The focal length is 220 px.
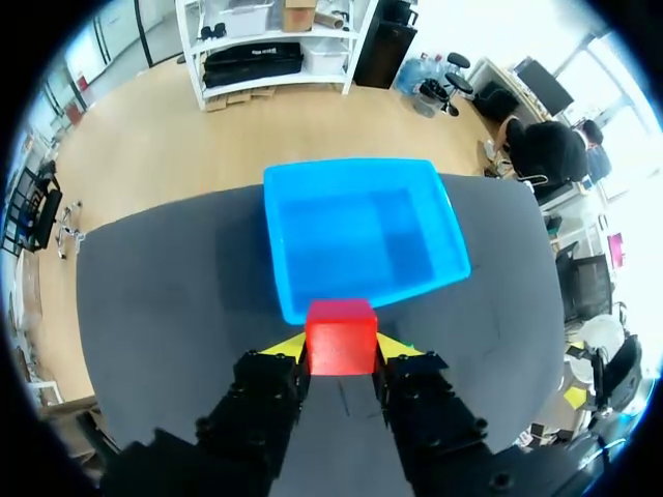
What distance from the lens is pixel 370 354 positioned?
96 millimetres

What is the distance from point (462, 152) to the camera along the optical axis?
1487mm

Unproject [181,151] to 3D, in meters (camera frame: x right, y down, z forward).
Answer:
(-1.031, -0.657, 1.015)

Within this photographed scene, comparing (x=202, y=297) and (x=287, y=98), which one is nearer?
(x=202, y=297)

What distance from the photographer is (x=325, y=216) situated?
0.288m

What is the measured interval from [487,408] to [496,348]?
12.6 cm

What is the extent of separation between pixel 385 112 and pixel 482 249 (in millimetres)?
1519

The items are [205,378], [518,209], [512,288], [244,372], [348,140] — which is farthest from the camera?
[348,140]

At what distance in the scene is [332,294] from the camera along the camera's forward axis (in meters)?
0.268

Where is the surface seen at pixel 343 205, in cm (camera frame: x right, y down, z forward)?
(0.3, -6.6, 29.8)

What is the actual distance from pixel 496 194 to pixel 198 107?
189.8cm

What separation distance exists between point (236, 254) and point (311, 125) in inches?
50.10

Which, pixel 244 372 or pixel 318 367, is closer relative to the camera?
pixel 244 372

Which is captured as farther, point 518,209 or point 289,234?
point 518,209

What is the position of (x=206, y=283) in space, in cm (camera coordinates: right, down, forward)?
(-17.3, 3.8, 24.0)

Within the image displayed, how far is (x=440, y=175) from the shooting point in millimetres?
366

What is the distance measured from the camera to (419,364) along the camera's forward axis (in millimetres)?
80

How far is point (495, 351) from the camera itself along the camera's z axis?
299 mm

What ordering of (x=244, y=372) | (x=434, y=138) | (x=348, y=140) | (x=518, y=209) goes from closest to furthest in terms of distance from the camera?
(x=244, y=372) → (x=518, y=209) → (x=348, y=140) → (x=434, y=138)

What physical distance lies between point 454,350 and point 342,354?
27.9cm

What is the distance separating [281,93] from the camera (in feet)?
4.146

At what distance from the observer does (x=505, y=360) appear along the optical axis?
29.8 centimetres

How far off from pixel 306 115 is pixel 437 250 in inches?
54.37
